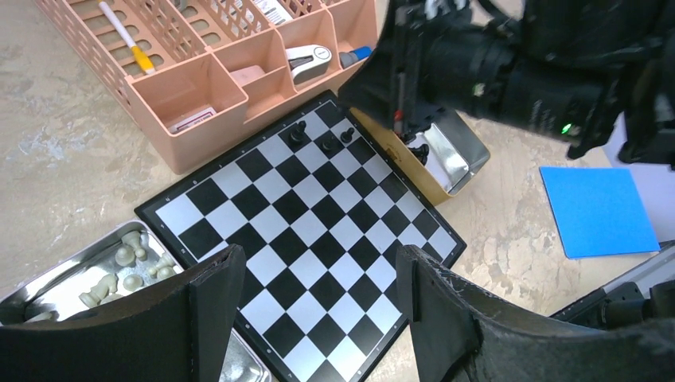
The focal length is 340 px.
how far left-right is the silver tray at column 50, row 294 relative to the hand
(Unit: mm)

left 242 mm

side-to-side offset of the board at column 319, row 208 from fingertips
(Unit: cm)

left 1.9 cm

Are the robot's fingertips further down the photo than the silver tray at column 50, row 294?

no

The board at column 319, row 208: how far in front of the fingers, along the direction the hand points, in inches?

approx. 6.9 in

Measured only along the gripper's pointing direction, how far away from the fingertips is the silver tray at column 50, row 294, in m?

approx. 0.051 m

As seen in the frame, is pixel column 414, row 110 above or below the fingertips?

above

